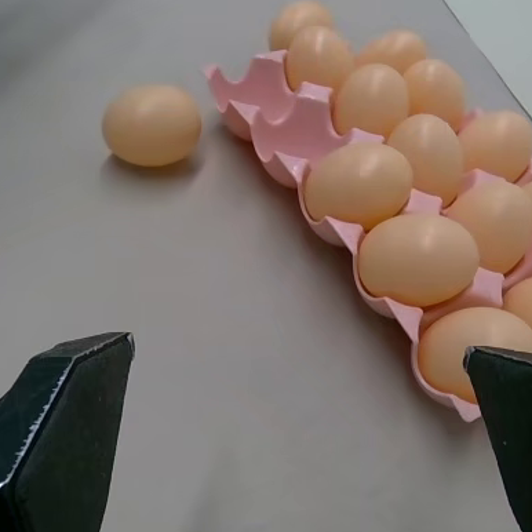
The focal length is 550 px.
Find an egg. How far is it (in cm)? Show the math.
Location: (472, 327)
Opposite edges: (428, 383), (513, 315)
Apparent size = √((513 − 428)² + (383 − 315)²) = 109 px
True size ≈ 4.4 cm
Depth = focal length × true size ÷ apparent size = 550 × 4.4 ÷ 109 = 22.2 cm
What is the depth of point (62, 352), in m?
0.083
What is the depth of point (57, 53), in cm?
33.2
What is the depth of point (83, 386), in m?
0.075
